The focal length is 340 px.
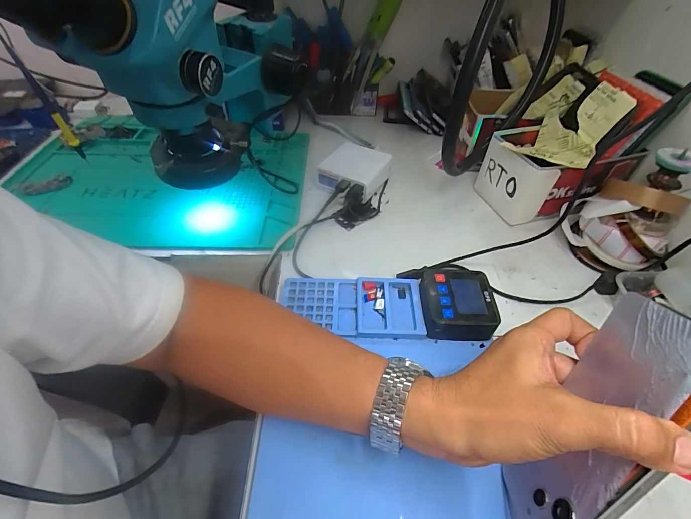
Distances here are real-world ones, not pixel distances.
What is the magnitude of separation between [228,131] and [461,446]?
1.362 feet

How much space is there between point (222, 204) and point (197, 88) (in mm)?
213

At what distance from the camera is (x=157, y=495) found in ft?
1.224

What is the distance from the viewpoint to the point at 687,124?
42.1cm

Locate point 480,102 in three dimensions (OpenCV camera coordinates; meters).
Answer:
(0.230, -0.268, 0.574)

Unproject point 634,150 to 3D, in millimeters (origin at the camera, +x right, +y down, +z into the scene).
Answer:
(368, -139, 429)

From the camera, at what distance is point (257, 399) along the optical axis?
0.871 feet

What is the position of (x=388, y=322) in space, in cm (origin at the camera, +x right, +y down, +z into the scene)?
(4.5, 6.6, 35.1)

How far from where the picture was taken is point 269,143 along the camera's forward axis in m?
0.598

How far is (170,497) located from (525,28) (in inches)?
31.22

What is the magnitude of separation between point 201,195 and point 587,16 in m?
0.660

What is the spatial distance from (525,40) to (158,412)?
758 millimetres

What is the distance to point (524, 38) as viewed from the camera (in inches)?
20.98

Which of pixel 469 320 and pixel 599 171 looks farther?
pixel 599 171

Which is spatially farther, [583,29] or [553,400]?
[583,29]

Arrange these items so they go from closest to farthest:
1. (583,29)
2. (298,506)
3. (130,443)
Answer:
(298,506)
(130,443)
(583,29)

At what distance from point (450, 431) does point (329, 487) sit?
0.377 ft

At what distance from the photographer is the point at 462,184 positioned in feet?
1.774

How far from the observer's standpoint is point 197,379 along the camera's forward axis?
0.287 m

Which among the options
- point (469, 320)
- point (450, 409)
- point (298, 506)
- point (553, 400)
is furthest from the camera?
point (469, 320)

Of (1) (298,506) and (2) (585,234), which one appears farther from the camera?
(2) (585,234)

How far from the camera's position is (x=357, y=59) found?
0.621 m

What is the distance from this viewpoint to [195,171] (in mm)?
375
